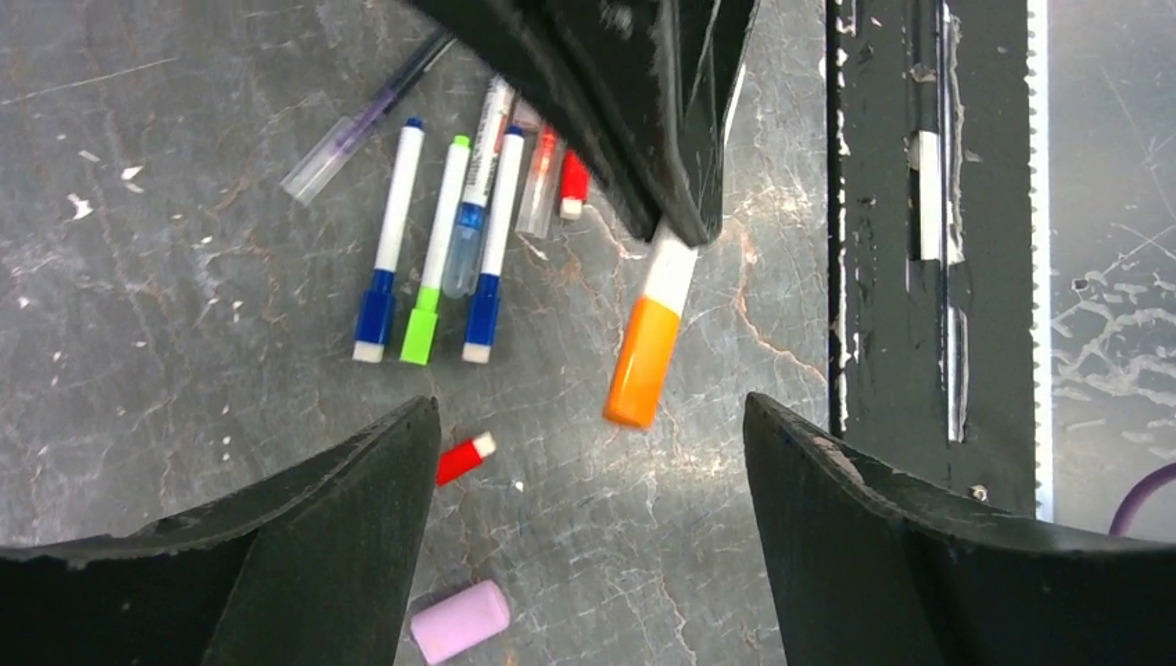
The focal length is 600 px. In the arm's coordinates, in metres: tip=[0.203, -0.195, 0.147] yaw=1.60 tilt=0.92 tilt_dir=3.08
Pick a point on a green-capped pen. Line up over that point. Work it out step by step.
Green-capped pen: at (437, 250)
Going straight down, the gripper lands at: (589, 409)
Offset right in the image ≈ -0.055 m
Offset up in the image ≈ 0.061 m
Image right, in the arm's axes = (cos(yaw), sin(yaw)) = (cos(1.60), sin(1.60)) = (-0.029, 1.000)
Image up, in the arm's axes = (-sin(yaw), cos(yaw)) = (-1.000, -0.029)
Move = offset right × image right + offset up × image up = -0.055 × (-0.029, 1.000) + 0.061 × (-1.000, -0.029) = (-0.059, -0.057) m
Target = tip + move = (0.203, -0.195) + (-0.059, -0.057) = (0.144, -0.252) m
Distance to move = √((-0.059)² + (-0.057)²) = 0.082 m
Lined up to begin with (within 0.02 m)? 0.082 ≥ 0.02, so no
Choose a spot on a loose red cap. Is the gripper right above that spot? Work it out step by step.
Loose red cap: at (462, 458)
Going straight down, the gripper lands at: (589, 409)
Offset right in the image ≈ -0.044 m
Offset up in the image ≈ -0.034 m
Image right, in the arm's axes = (cos(yaw), sin(yaw)) = (cos(1.60), sin(1.60)) = (-0.029, 1.000)
Image up, in the arm's axes = (-sin(yaw), cos(yaw)) = (-1.000, -0.029)
Move = offset right × image right + offset up × image up = -0.044 × (-0.029, 1.000) + (-0.034) × (-1.000, -0.029) = (0.035, -0.043) m
Target = tip + move = (0.203, -0.195) + (0.035, -0.043) = (0.238, -0.238) m
Distance to move = √(0.035² + (-0.043)²) = 0.055 m
Lined up (within 0.02 m)? 0.055 ≥ 0.02, so no
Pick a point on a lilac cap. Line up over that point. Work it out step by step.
Lilac cap: at (459, 620)
Going straight down, the gripper lands at: (589, 409)
Offset right in the image ≈ -0.045 m
Offset up in the image ≈ -0.105 m
Image right, in the arm's axes = (cos(yaw), sin(yaw)) = (cos(1.60), sin(1.60)) = (-0.029, 1.000)
Image up, in the arm's axes = (-sin(yaw), cos(yaw)) = (-1.000, -0.029)
Move = offset right × image right + offset up × image up = -0.045 × (-0.029, 1.000) + (-0.105) × (-1.000, -0.029) = (0.106, -0.042) m
Target = tip + move = (0.203, -0.195) + (0.106, -0.042) = (0.309, -0.237) m
Distance to move = √(0.106² + (-0.042)²) = 0.114 m
Lined up to begin with (within 0.02 m)? 0.114 ≥ 0.02, so no
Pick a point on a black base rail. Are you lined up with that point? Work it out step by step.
Black base rail: at (902, 208)
Going straight down, the gripper lands at: (589, 409)
Offset right in the image ≈ 0.185 m
Offset up in the image ≈ 0.090 m
Image right, in the arm's axes = (cos(yaw), sin(yaw)) = (cos(1.60), sin(1.60)) = (-0.029, 1.000)
Image up, in the arm's axes = (-sin(yaw), cos(yaw)) = (-1.000, -0.029)
Move = offset right × image right + offset up × image up = 0.185 × (-0.029, 1.000) + 0.090 × (-1.000, -0.029) = (-0.095, 0.182) m
Target = tip + move = (0.203, -0.195) + (-0.095, 0.182) = (0.108, -0.013) m
Distance to move = √((-0.095)² + 0.182²) = 0.205 m
Lined up (within 0.02 m)? 0.205 ≥ 0.02, so no
